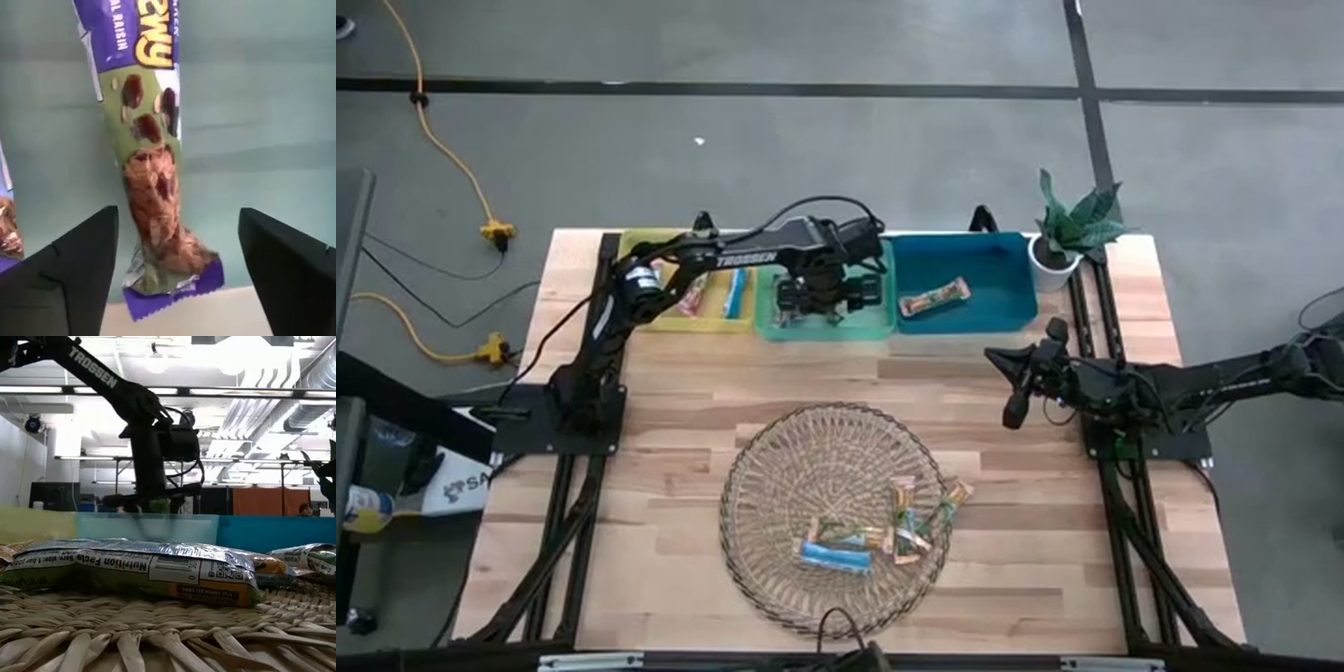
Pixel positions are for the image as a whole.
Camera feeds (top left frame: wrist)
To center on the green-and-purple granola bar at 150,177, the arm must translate left.
